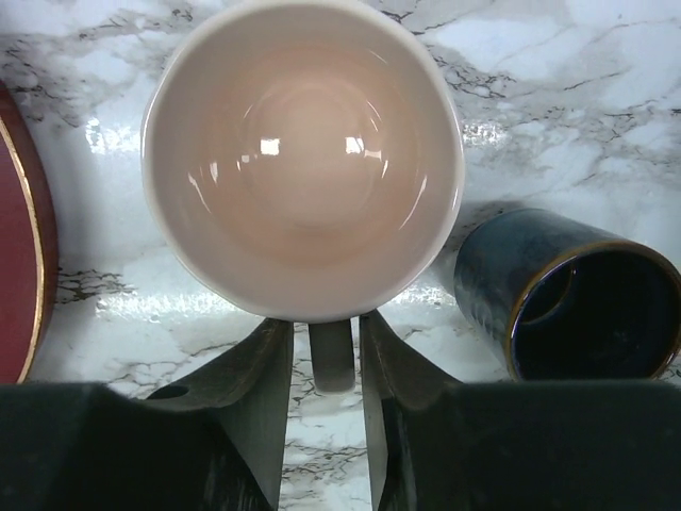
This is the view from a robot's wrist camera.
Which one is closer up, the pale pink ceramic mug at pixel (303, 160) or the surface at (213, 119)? The surface at (213, 119).
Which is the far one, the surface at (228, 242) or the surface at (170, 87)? The surface at (228, 242).
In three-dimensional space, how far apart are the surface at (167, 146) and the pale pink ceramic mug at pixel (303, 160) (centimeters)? Approximately 4.8 centimetres.
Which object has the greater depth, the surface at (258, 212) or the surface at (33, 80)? The surface at (33, 80).
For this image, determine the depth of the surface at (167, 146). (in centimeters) Approximately 11.3 centimetres.
